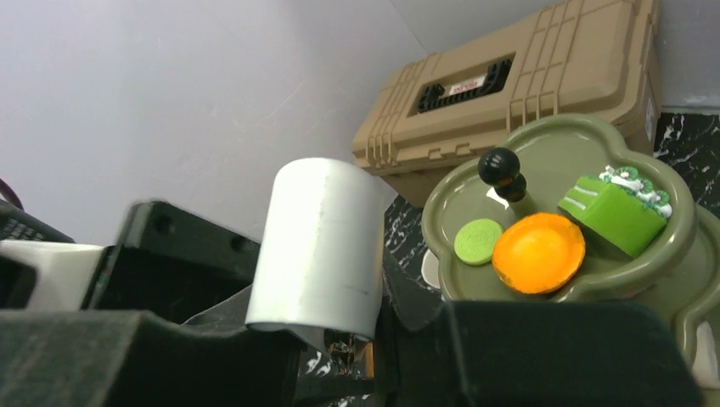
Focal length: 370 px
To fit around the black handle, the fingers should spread 2.5 cm.
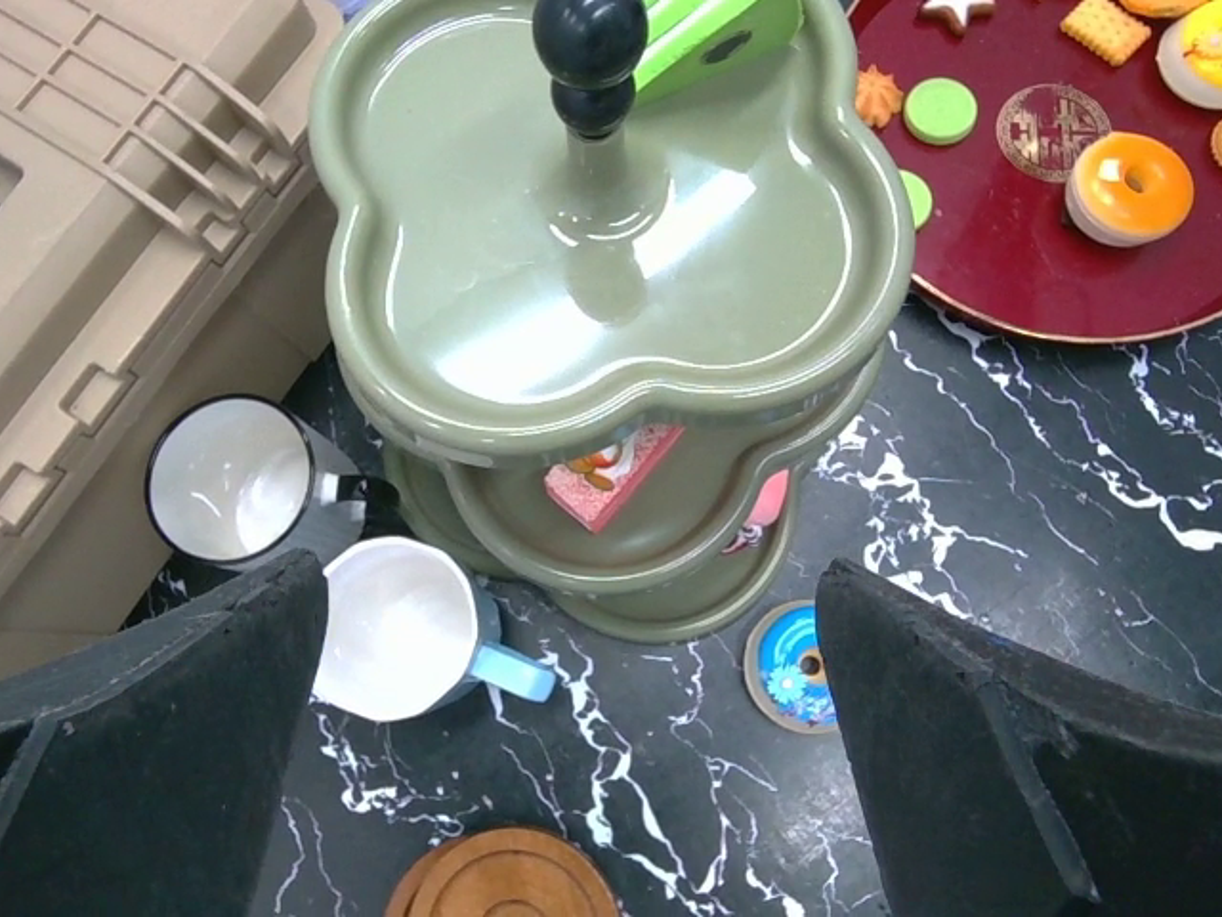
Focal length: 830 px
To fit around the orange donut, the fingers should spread 7.2 cm.
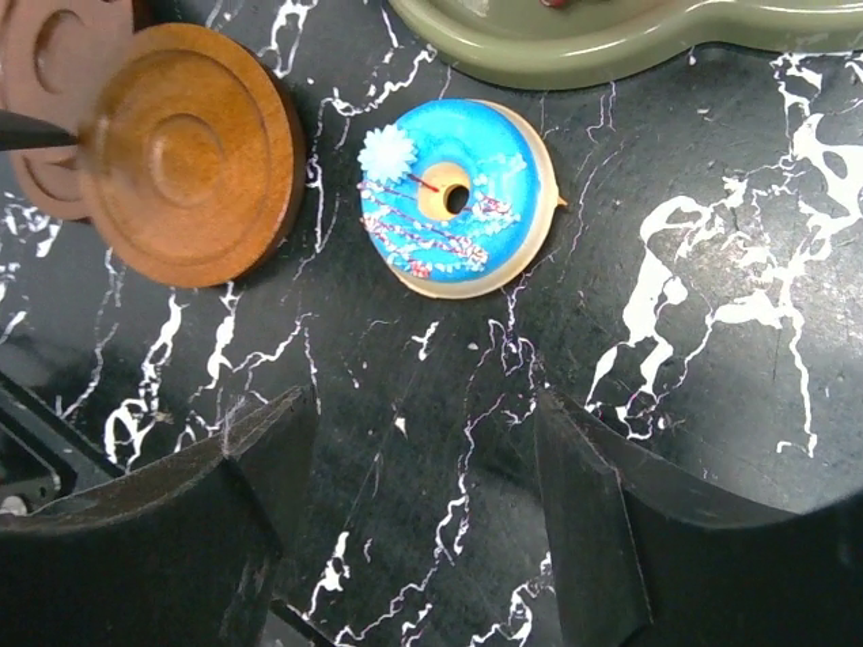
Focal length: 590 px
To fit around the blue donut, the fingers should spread 6.1 cm.
